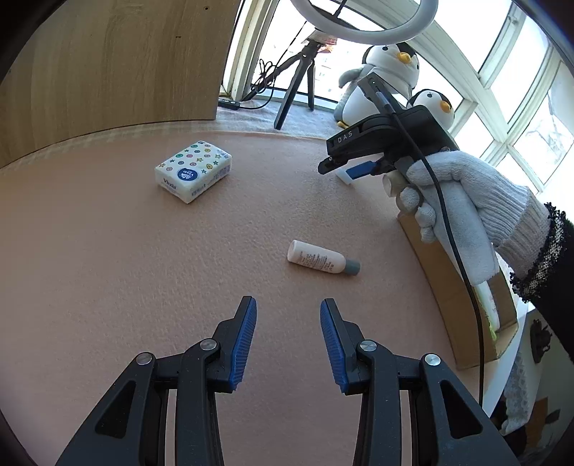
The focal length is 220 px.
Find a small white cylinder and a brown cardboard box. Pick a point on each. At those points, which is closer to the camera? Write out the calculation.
Small white cylinder: pixel (301, 253), depth ≈ 19.8 cm
Brown cardboard box: pixel (447, 285), depth ≈ 22.4 cm
Compare the depths: 19.8 < 22.4
Closer: small white cylinder
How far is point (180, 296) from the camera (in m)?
0.16
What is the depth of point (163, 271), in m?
0.16
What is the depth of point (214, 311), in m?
0.16
